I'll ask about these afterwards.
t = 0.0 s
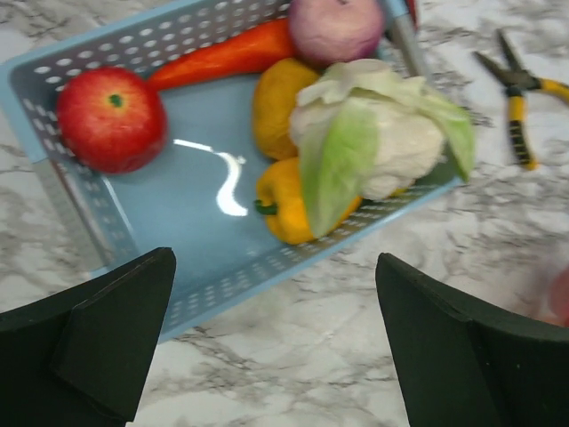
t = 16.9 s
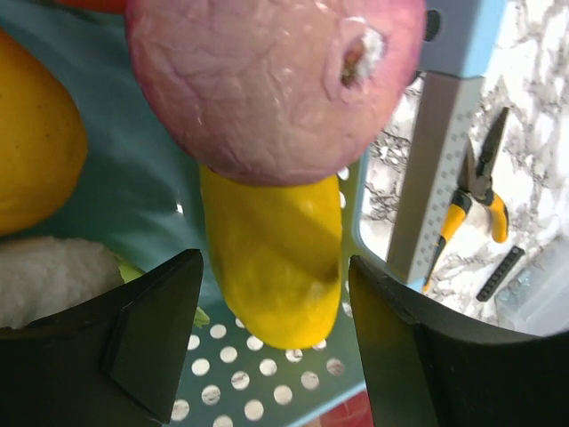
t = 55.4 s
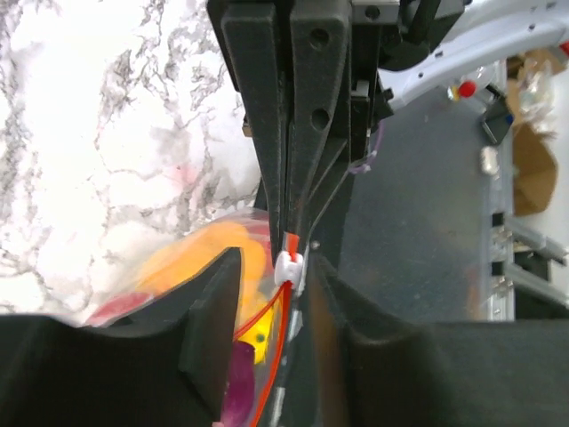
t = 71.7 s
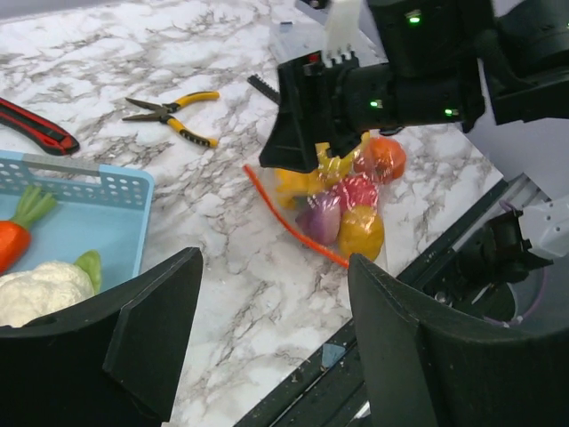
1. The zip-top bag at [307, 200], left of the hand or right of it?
right
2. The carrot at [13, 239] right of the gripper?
no
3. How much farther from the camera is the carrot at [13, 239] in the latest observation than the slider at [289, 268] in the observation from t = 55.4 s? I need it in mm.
221 mm
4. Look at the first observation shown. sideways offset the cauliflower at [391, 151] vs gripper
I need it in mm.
69 mm right
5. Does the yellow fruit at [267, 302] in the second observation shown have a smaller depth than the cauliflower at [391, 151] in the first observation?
yes
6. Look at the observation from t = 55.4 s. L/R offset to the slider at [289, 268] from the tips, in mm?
8 mm right
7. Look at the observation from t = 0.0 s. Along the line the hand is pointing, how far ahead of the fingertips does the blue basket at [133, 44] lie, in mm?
180 mm
